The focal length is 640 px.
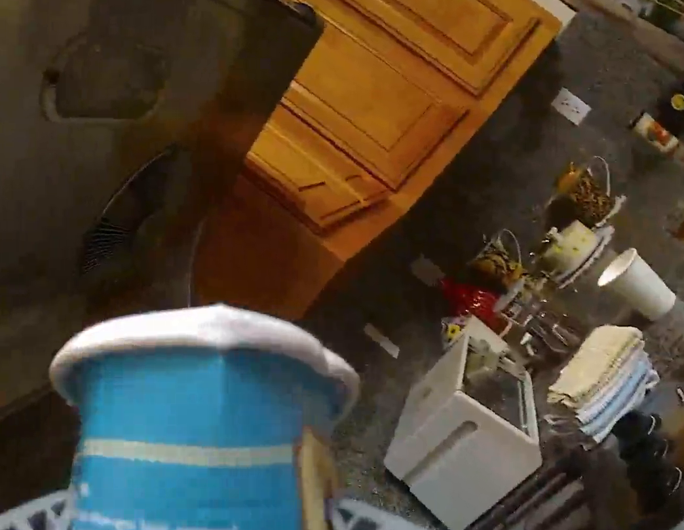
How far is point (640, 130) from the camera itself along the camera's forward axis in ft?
6.39

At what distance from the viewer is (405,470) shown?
1112mm

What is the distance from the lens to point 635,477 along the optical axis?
759mm

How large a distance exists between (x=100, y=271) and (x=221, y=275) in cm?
30.6

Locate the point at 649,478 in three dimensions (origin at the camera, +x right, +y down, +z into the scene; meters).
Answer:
(0.353, 0.236, 0.730)

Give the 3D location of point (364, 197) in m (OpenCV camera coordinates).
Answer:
(0.055, -0.141, 1.364)

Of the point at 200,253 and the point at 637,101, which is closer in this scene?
the point at 200,253

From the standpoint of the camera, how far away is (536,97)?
2.13 metres

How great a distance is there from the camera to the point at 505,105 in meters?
2.15

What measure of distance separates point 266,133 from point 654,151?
4.303 ft

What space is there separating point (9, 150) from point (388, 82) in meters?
1.47

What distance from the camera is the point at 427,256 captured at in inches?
87.95

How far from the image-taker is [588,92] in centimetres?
208.7

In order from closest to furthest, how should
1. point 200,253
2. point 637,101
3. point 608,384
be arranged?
point 608,384, point 200,253, point 637,101

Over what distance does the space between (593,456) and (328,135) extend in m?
1.08

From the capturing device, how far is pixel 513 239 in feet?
7.04

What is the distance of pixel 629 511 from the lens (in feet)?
2.41

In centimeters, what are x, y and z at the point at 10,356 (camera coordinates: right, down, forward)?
(-35.6, 9.6, 63.8)

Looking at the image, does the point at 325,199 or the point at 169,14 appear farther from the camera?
the point at 325,199

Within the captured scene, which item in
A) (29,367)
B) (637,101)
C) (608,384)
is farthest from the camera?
(637,101)

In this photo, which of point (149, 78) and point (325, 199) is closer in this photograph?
point (149, 78)

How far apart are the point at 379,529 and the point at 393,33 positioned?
190.9 cm

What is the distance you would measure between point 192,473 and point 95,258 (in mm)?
669
